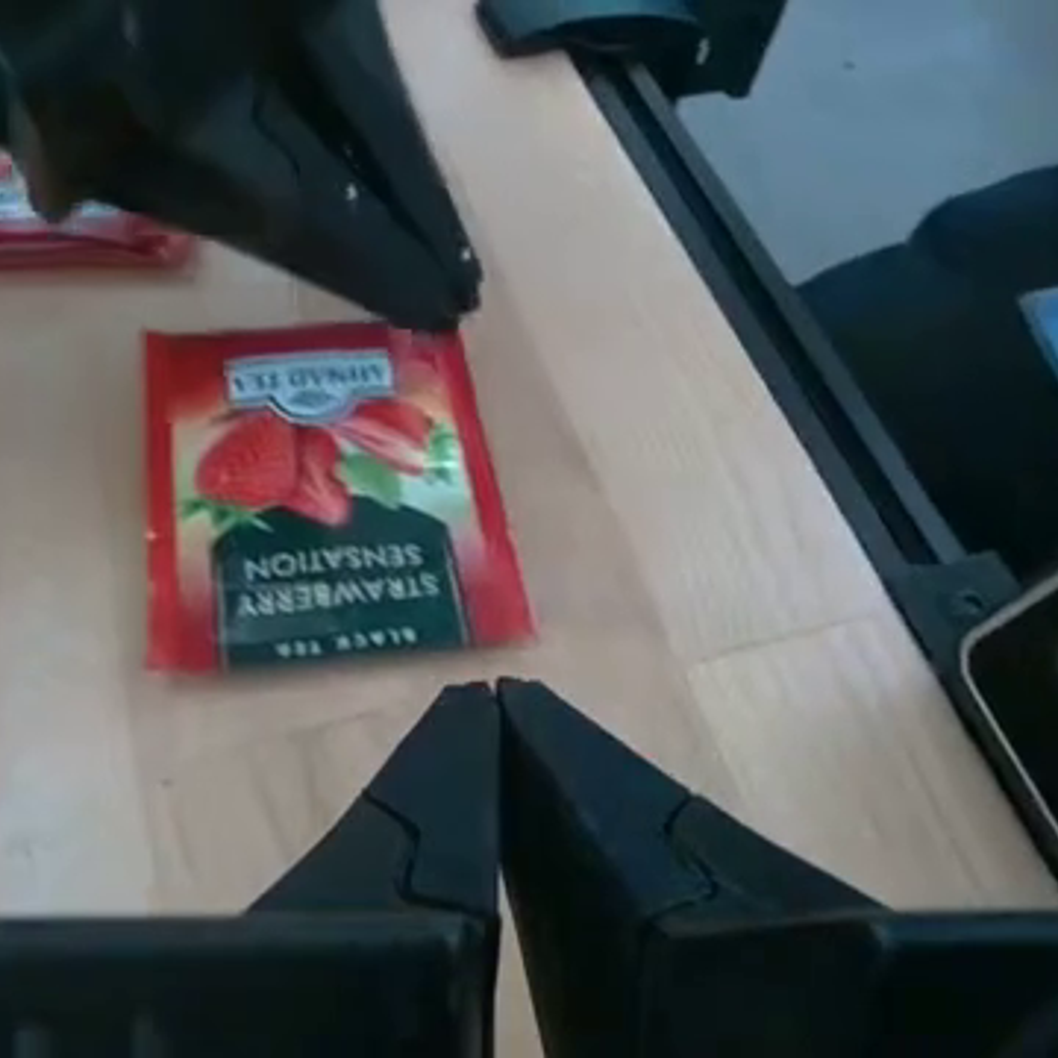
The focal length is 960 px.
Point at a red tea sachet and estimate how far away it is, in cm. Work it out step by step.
Position in the image: (324, 515)
Edges: (147, 505), (496, 483)
Apparent size = √((496 - 147)² + (505 - 483)²) = 350 px
Physical size ≈ 6.7 cm
Distance = focal length · physical size / apparent size = 960 · 6.7 / 350 = 18.4 cm
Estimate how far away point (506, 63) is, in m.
0.256
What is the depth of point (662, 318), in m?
0.211
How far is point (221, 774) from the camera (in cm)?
15.6
